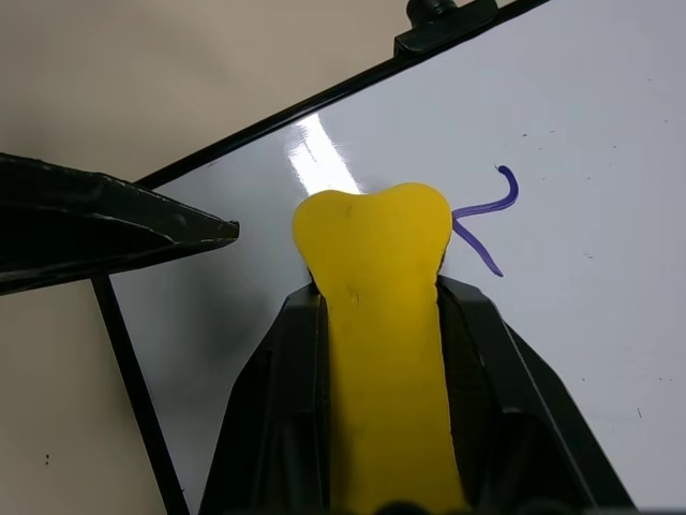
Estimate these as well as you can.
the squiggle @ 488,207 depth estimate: 4.5 inches
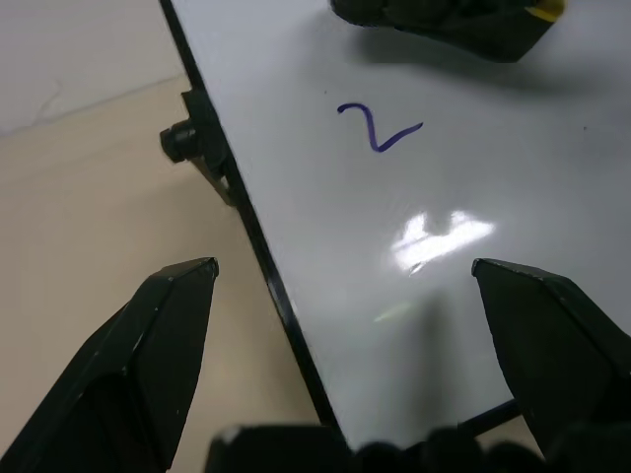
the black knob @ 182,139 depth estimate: 5.2 inches
